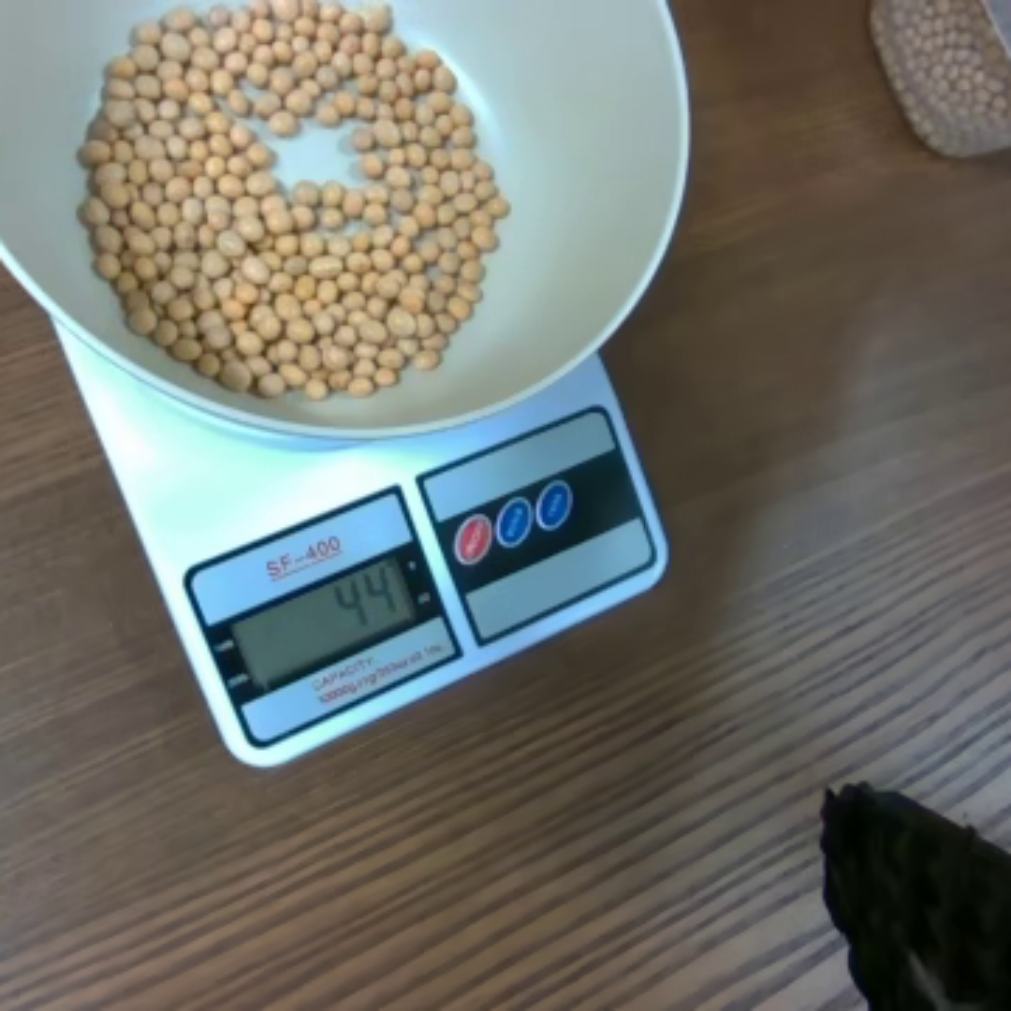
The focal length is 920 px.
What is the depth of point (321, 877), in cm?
27.2
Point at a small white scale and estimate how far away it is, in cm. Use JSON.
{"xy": [372, 563], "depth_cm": 26.9}
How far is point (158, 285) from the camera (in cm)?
23.1
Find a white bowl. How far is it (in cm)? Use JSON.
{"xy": [571, 68], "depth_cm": 24.5}
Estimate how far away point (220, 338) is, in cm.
23.3
